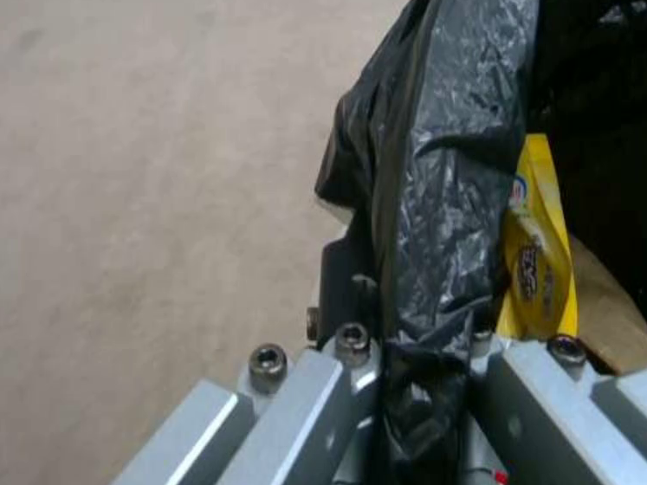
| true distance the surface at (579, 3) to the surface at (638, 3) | 3.2 centimeters |
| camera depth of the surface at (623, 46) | 19.6 centimeters |
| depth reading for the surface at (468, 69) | 10.8 centimeters |
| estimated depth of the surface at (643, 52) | 19.7 centimeters |
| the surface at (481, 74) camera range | 10.9 centimeters |
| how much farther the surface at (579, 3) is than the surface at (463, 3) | 6.6 centimeters |
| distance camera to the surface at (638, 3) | 18.3 centimeters |
